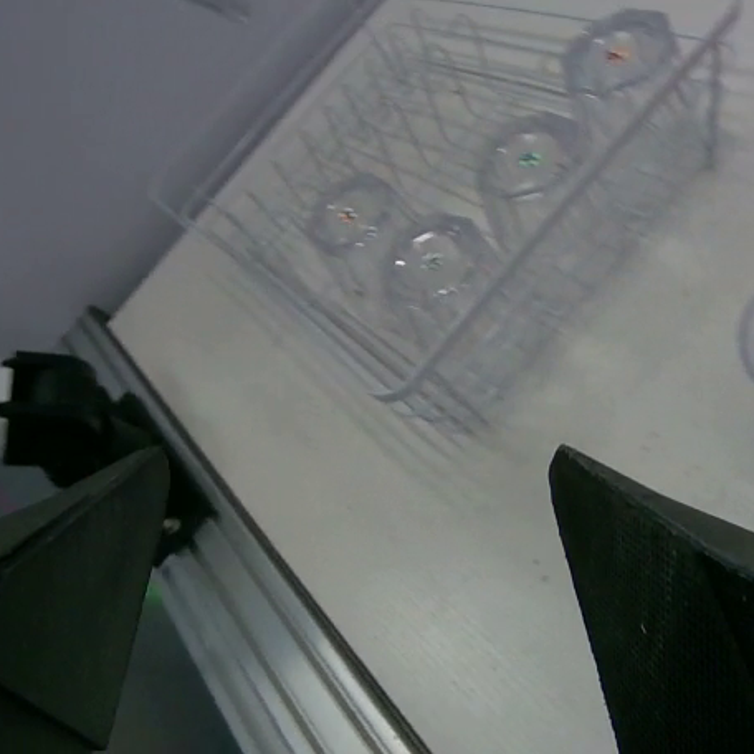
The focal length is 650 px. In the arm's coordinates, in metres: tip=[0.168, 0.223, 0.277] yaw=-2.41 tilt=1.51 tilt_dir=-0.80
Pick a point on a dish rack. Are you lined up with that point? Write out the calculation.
Dish rack: pixel (344, 220)
Going straight down, the gripper lands at: (628, 653)
Offset right in the picture: about -0.097 m
Offset up in the picture: about 0.263 m
Picture right, in the arm's axes = (cos(yaw), sin(yaw)) = (cos(-2.41), sin(-2.41)) = (-0.744, -0.668)
Picture up, in the arm's axes = (-sin(yaw), cos(yaw)) = (0.668, -0.744)
Move = offset right * picture right + offset up * picture up = -0.097 * (-0.744, -0.668) + 0.263 * (0.668, -0.744) = (0.248, -0.131) m
New position = tip + move = (0.168, 0.223) + (0.248, -0.131) = (0.416, 0.092) m
Distance to move = sqrt(0.248^2 + (-0.131)^2) = 0.280 m
Lined up (within 0.02 m)? 0.280 >= 0.02, so no
